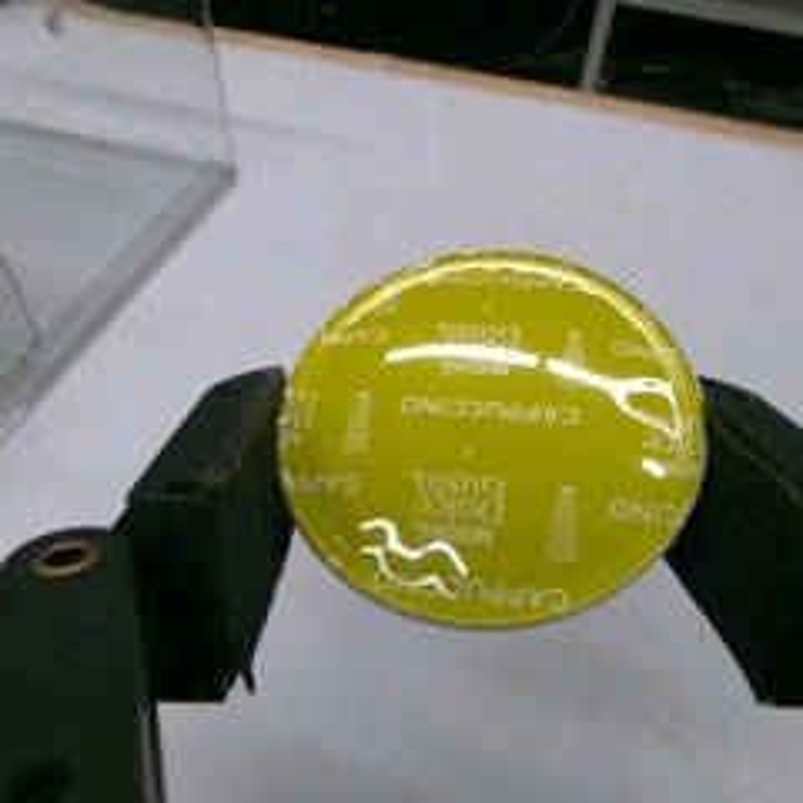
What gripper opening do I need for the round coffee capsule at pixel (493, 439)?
50 mm
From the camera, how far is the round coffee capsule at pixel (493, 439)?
85 mm, roughly.
